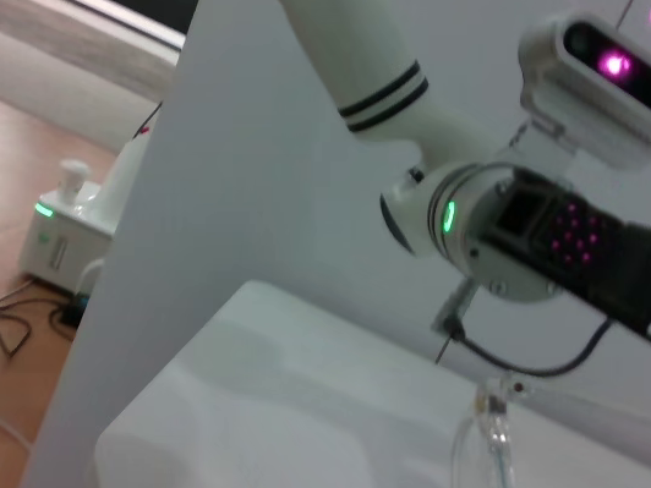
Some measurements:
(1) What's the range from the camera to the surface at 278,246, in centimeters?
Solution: 79 cm
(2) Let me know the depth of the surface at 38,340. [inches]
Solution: 78 in
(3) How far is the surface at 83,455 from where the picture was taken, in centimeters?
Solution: 90 cm
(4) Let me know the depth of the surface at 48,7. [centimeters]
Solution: 462 cm
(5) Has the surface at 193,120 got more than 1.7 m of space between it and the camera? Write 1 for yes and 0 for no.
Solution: 0
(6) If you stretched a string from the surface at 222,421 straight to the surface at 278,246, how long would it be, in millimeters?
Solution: 309 mm
